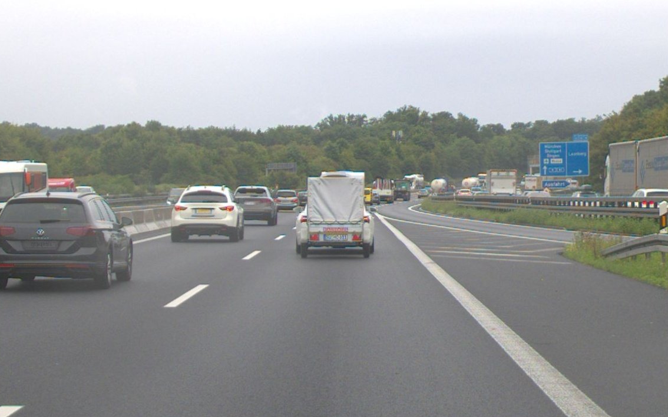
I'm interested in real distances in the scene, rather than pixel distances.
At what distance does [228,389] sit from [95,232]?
46.1ft

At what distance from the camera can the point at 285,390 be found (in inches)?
616

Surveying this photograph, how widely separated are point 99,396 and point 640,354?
5891mm

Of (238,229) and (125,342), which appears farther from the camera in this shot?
(238,229)

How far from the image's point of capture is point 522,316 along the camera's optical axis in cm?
2420

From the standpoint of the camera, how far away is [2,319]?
76.8ft

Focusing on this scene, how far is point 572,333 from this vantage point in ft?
69.6

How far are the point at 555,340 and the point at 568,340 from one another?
161 millimetres

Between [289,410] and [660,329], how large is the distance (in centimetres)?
891

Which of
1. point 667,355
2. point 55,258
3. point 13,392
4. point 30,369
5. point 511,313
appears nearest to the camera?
point 13,392

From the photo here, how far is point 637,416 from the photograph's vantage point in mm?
13525

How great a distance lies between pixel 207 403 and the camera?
14385mm

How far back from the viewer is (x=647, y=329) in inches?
864

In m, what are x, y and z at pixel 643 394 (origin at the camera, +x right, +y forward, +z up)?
(2.33, 15.14, -1.39)

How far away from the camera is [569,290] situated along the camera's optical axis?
99.0 ft

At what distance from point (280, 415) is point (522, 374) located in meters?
3.61

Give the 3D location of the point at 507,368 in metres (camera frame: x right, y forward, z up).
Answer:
(1.48, 17.24, -1.36)

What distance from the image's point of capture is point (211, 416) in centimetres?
1354

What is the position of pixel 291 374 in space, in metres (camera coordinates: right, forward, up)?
(-0.35, 16.52, -1.35)

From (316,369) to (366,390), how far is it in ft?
6.07

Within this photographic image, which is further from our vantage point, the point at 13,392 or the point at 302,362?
the point at 302,362

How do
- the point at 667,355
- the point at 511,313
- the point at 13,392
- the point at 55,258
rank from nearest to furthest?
the point at 13,392
the point at 667,355
the point at 511,313
the point at 55,258

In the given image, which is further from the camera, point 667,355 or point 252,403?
point 667,355
